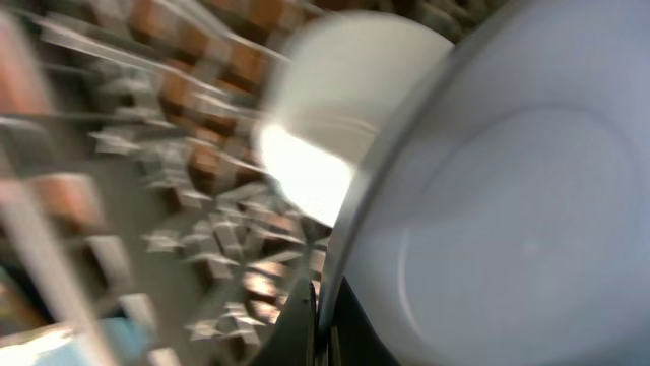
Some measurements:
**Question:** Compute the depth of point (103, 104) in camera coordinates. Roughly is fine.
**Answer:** 23 cm.

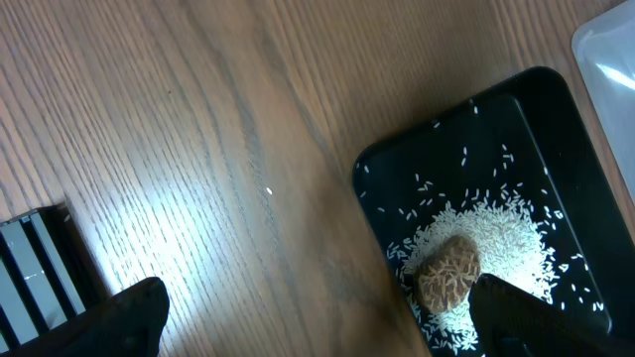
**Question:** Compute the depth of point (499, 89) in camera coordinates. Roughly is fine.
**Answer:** 26 cm.

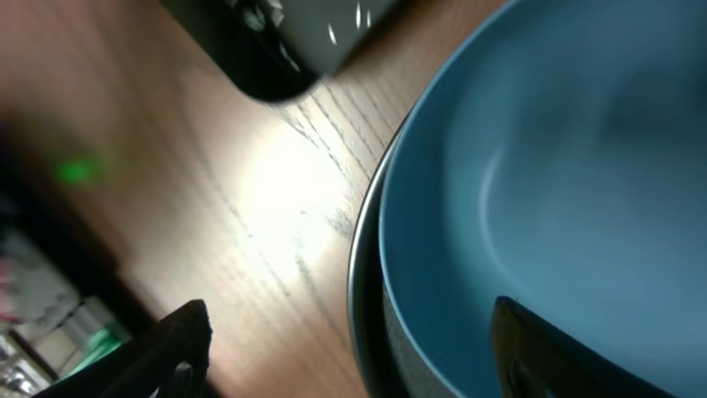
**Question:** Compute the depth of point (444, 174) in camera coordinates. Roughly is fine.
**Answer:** 17 cm.

